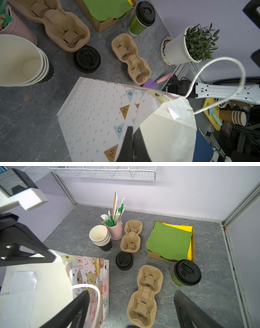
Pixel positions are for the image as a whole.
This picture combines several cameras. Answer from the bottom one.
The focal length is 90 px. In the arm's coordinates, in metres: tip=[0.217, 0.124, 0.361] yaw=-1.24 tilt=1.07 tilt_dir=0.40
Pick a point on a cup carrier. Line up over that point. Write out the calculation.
Cup carrier: at (145, 294)
Spot straight below the gripper: (140, 306)
Error right in the image ≈ 0.022 m
Error up in the image ≈ 0.035 m
Image right, in the arm's axes = (cos(yaw), sin(yaw)) = (cos(-1.24), sin(-1.24)) = (0.325, -0.946)
Image up, in the arm's axes = (-sin(yaw), cos(yaw)) = (0.946, 0.325)
Move = error right * image right + error up * image up = 0.022 * (0.325, -0.946) + 0.035 * (0.946, 0.325) = (0.040, -0.009) m
New position = tip + move = (0.217, 0.124) + (0.040, -0.009) = (0.257, 0.115) m
Length of the move = sqrt(0.040^2 + (-0.009)^2) = 0.041 m
Lined up before moving (within 0.02 m)? 0.041 >= 0.02, so no
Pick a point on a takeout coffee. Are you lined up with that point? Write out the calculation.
Takeout coffee: at (185, 273)
Spot straight below the gripper: (140, 306)
Error right in the image ≈ 0.166 m
Error up in the image ≈ 0.087 m
Image right, in the arm's axes = (cos(yaw), sin(yaw)) = (cos(-1.24), sin(-1.24)) = (0.325, -0.946)
Image up, in the arm's axes = (-sin(yaw), cos(yaw)) = (0.946, 0.325)
Move = error right * image right + error up * image up = 0.166 * (0.325, -0.946) + 0.087 * (0.946, 0.325) = (0.136, -0.129) m
New position = tip + move = (0.217, 0.124) + (0.136, -0.129) = (0.353, -0.005) m
Length of the move = sqrt(0.136^2 + (-0.129)^2) = 0.187 m
Lined up (within 0.02 m)? 0.187 >= 0.02, so no
